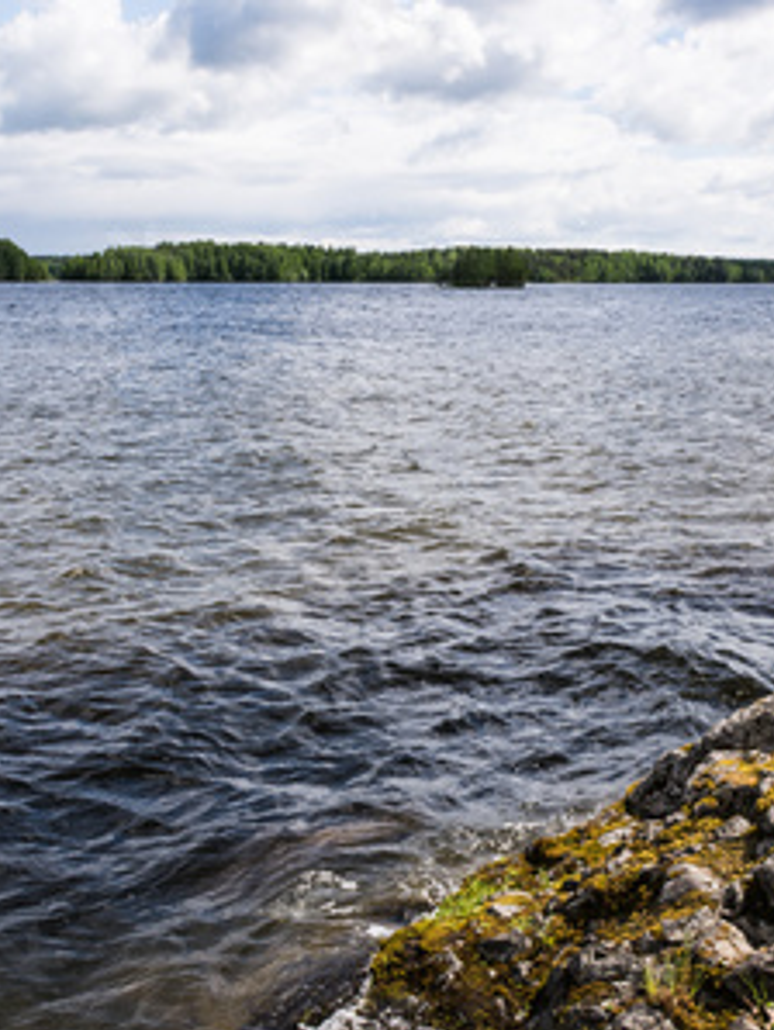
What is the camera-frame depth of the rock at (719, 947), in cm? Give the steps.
Opposite edges: (702, 963), (738, 928)
Physical size across the view ≈ 25.8 cm
Size in pixels = √((738 − 702)² + (963 − 928)²) = 50 px
Focal length ≈ 1040 px
Distance = focal length × physical size / size in pixels = 1040 × 25.8 / 50 = 536.6 cm
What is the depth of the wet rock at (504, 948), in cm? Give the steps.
Opposite edges: (480, 953), (531, 938)
Physical size across the view ≈ 32.7 cm
Size in pixels = √((531 − 480)² + (953 − 938)²) = 53 px
Distance = focal length × physical size / size in pixels = 1040 × 32.7 / 53 = 641.7 cm
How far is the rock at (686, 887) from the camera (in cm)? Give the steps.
Opposite edges: (658, 895), (722, 883)
Physical size across the view ≈ 37.0 cm
Size in pixels = √((722 − 658)² + (895 − 883)²) = 65 px
Distance = focal length × physical size / size in pixels = 1040 × 37.0 / 65 = 592.0 cm
